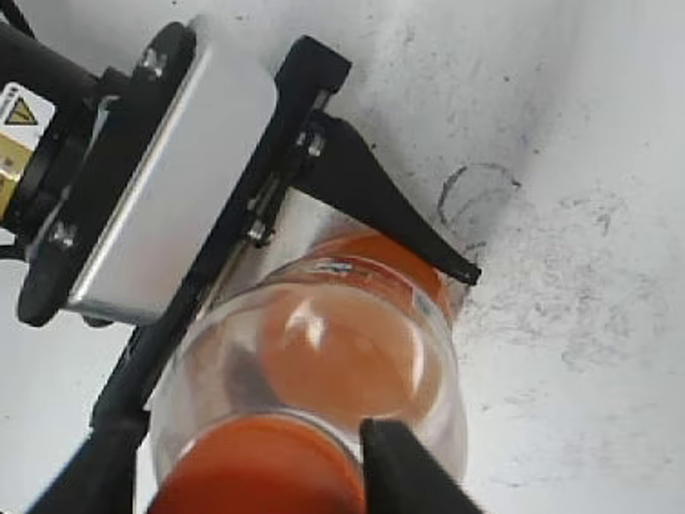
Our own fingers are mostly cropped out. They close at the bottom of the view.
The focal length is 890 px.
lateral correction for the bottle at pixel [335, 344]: right
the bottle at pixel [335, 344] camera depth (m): 0.155
